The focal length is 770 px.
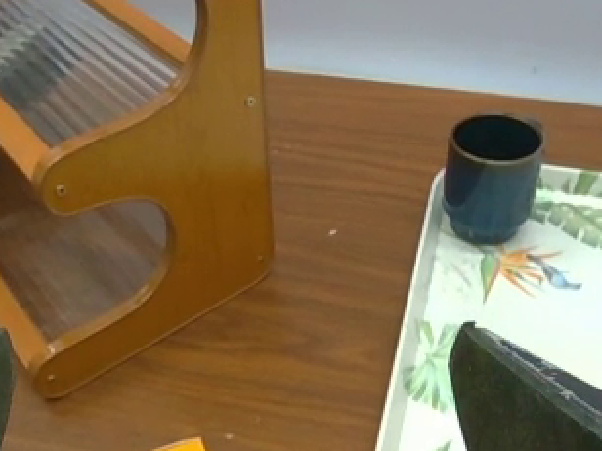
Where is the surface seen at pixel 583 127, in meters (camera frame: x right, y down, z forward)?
(0.246, -0.085, 0.698)

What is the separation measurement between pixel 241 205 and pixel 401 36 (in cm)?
34.3

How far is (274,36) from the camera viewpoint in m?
0.800

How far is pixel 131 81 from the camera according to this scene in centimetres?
48.5

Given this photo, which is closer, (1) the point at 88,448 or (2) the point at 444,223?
(1) the point at 88,448

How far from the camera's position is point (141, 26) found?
52.4cm

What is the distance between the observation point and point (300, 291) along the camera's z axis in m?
0.556

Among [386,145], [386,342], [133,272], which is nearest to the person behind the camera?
[386,342]

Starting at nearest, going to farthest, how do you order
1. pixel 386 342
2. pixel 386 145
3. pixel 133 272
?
pixel 386 342 → pixel 133 272 → pixel 386 145

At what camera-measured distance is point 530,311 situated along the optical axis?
0.531 meters

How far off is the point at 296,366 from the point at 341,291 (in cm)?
7.4

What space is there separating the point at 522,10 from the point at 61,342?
50.7cm

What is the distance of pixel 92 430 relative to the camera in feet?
1.543

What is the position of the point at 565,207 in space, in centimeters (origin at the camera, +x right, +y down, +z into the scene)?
(20.2, -1.3, 61.0)

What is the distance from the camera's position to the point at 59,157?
393 mm

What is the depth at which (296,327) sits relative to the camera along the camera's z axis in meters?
0.532

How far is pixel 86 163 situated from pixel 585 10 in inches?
19.70

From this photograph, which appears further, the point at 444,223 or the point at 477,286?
the point at 444,223

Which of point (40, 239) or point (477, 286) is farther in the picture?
point (40, 239)

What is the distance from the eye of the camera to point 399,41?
2.527ft

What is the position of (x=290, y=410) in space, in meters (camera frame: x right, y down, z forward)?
(-0.007, 0.117, 0.480)

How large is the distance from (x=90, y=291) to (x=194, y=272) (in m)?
0.097

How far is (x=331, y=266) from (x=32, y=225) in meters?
0.244
